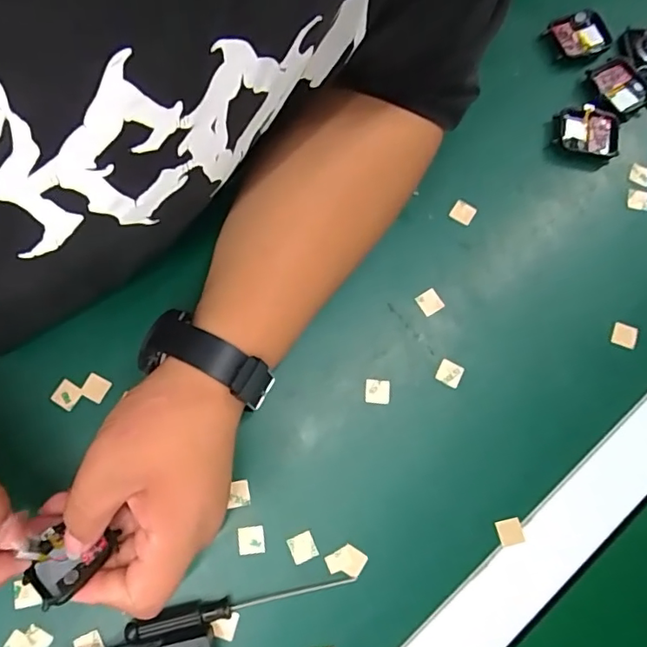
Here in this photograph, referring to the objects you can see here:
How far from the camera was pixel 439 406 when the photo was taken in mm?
362

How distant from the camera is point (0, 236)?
237mm

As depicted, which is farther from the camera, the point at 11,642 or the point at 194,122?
the point at 11,642

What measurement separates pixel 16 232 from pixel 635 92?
44.1 centimetres

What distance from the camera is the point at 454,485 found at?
0.348 meters

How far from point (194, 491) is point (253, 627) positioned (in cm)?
11.4

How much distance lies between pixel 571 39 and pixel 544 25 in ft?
0.084

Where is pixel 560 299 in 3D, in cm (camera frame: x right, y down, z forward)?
(16.6, -1.6, 39.5)

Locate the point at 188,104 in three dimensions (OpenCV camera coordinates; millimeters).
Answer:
(-52, -83, 206)

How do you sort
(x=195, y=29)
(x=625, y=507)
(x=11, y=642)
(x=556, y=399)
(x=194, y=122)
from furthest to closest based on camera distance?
(x=625, y=507), (x=556, y=399), (x=11, y=642), (x=194, y=122), (x=195, y=29)

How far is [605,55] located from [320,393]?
13.73 inches

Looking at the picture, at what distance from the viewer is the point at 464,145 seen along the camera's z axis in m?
0.417

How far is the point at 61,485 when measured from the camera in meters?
0.318

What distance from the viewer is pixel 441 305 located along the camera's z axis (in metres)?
0.375

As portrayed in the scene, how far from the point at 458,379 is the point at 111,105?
0.867ft

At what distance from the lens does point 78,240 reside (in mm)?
249

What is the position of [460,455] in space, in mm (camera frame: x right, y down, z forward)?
(88, 86, 354)

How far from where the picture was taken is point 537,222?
41.1 cm

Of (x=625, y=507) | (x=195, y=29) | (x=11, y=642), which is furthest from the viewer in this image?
(x=625, y=507)

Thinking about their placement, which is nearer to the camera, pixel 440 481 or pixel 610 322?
pixel 440 481

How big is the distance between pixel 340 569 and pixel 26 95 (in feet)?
0.952

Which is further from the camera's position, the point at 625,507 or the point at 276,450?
the point at 625,507

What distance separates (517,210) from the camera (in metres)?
0.409
